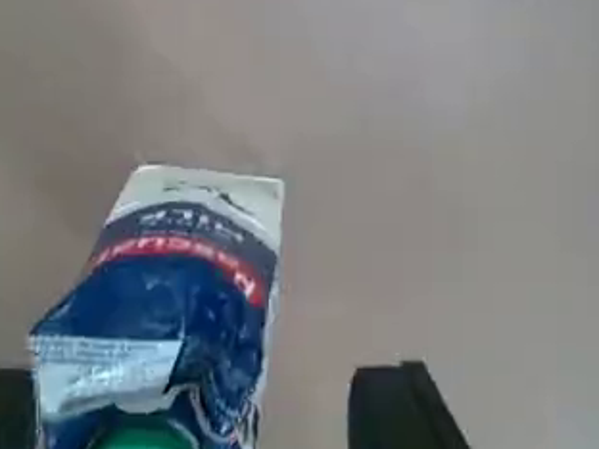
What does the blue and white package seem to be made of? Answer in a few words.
Coated cardboard
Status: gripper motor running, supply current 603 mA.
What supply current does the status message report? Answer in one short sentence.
The supply current is 603 mA.
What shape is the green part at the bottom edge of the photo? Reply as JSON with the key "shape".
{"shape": "round"}
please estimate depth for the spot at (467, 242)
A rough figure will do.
39 centimeters
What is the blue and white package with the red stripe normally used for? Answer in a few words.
Holding a drink, such as milk
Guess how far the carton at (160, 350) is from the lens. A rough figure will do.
19 centimeters
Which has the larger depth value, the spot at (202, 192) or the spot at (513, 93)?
the spot at (513, 93)
